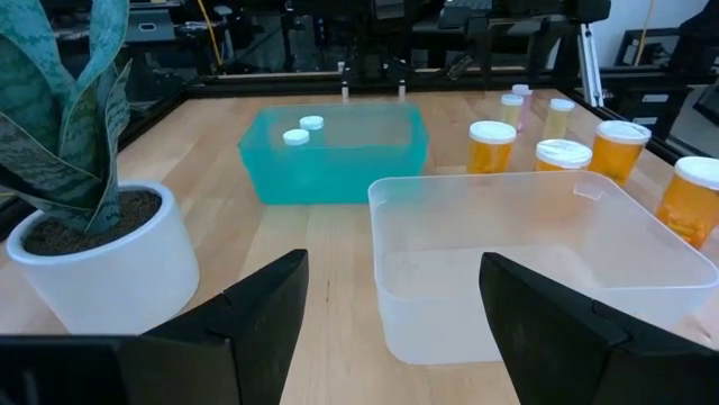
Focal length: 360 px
Does the left side of the frame lie nearer to the white lid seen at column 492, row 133 than the right side does?
1: yes
2: no
2

If I crop the image to keep only what lies left of the gripper, will the white lid still be in the crop?
1: yes
2: no
2

To drag the white cap seen at column 565, row 153 away from the centre of the photo, which way should it be pulled, left or right?
1: right
2: left
1

